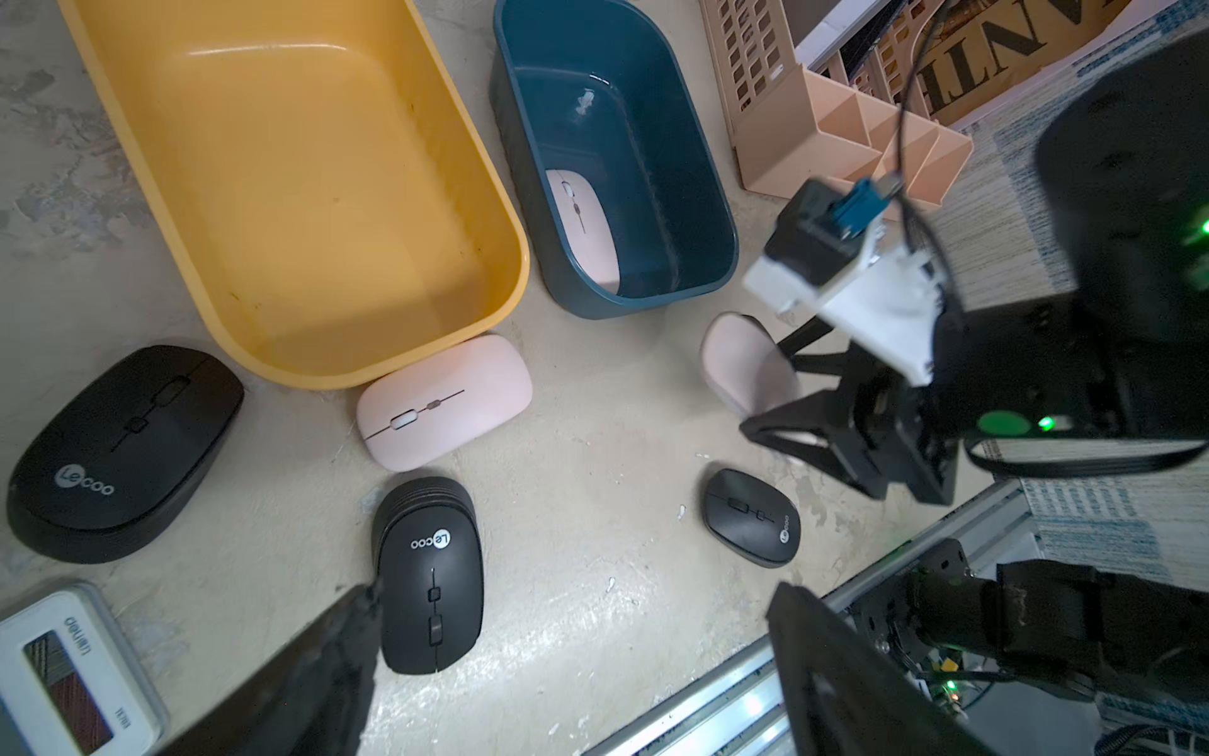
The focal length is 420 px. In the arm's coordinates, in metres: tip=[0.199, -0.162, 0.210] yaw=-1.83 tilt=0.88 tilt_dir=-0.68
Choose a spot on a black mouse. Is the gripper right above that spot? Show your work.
Black mouse: pixel (425, 552)
Spot straight below the gripper: (457, 551)
Offset right in the picture ≈ -0.017 m
Offset up in the picture ≈ 0.001 m
Picture right, in the arm's axes = (cos(yaw), sin(yaw)) = (cos(-1.83), sin(-1.83)) = (-0.256, -0.967)
Picture up, in the arm's axes = (-sin(yaw), cos(yaw)) = (0.967, -0.256)
Move = offset right * picture right + offset up * picture up = -0.017 * (-0.256, -0.967) + 0.001 * (0.967, -0.256) = (0.005, 0.016) m
Target = tip + move = (0.199, -0.162) + (0.005, 0.016) = (0.204, -0.146) m
Length of the move = sqrt(0.005^2 + 0.016^2) = 0.017 m
Lined up (within 0.02 m)? 0.017 < 0.02, so yes
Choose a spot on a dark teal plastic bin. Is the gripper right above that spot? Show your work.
Dark teal plastic bin: pixel (627, 137)
Spot straight below the gripper: (457, 551)
Offset right in the picture ≈ 0.131 m
Offset up in the picture ≈ 0.340 m
Picture right, in the arm's axes = (cos(yaw), sin(yaw)) = (cos(-1.83), sin(-1.83)) = (-0.256, -0.967)
Picture up, in the arm's axes = (-sin(yaw), cos(yaw)) = (0.967, -0.256)
Move = offset right * picture right + offset up * picture up = 0.131 * (-0.256, -0.967) + 0.340 * (0.967, -0.256) = (0.295, -0.214) m
Target = tip + move = (0.199, -0.162) + (0.295, -0.214) = (0.494, -0.376) m
Length of the move = sqrt(0.295^2 + (-0.214)^2) = 0.364 m
Lined up (within 0.02 m)? 0.364 >= 0.02, so no
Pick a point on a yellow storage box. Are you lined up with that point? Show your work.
Yellow storage box: pixel (329, 203)
Spot straight below the gripper: (457, 551)
Offset right in the picture ≈ -0.095 m
Offset up in the picture ≈ 0.200 m
Picture right, in the arm's axes = (cos(yaw), sin(yaw)) = (cos(-1.83), sin(-1.83)) = (-0.256, -0.967)
Picture up, in the arm's axes = (-sin(yaw), cos(yaw)) = (0.967, -0.256)
Move = offset right * picture right + offset up * picture up = -0.095 * (-0.256, -0.967) + 0.200 * (0.967, -0.256) = (0.218, 0.041) m
Target = tip + move = (0.199, -0.162) + (0.218, 0.041) = (0.417, -0.121) m
Length of the move = sqrt(0.218^2 + 0.041^2) = 0.222 m
Lined up (within 0.02 m)? 0.222 >= 0.02, so no
